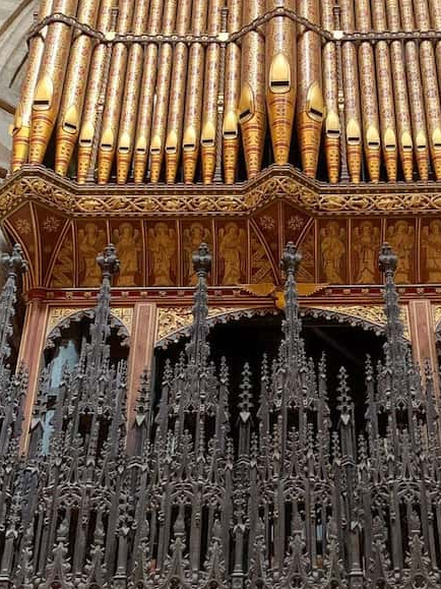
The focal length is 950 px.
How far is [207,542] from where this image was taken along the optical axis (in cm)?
591

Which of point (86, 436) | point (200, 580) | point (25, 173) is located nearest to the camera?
point (200, 580)

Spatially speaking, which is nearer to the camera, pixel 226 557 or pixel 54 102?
pixel 226 557

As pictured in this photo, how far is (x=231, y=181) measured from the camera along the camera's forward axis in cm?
819

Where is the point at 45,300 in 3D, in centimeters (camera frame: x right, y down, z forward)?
(-149, 5, 828)

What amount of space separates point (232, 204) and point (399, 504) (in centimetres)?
313

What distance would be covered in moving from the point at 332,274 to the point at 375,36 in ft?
8.86

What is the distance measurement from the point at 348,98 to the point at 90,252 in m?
2.72

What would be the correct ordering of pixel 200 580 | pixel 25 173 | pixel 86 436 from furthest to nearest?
1. pixel 25 173
2. pixel 86 436
3. pixel 200 580

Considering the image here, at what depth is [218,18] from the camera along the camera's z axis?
9.85 meters

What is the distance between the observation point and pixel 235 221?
8.04 m

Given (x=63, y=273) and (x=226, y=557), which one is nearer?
(x=226, y=557)

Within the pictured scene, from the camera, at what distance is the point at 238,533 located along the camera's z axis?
5738 millimetres

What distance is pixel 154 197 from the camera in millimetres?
8069

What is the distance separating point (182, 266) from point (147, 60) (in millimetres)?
2276

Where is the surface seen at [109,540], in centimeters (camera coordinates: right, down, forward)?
(-68, 150, 583)

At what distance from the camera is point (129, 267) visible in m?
8.28

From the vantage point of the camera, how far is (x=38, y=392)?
711 cm

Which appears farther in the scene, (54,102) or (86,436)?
(54,102)

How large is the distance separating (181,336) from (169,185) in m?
1.28

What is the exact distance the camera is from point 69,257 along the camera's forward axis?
27.2ft

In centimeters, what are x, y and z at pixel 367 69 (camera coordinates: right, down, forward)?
(139, -212, 893)

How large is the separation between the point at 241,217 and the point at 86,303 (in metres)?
1.53
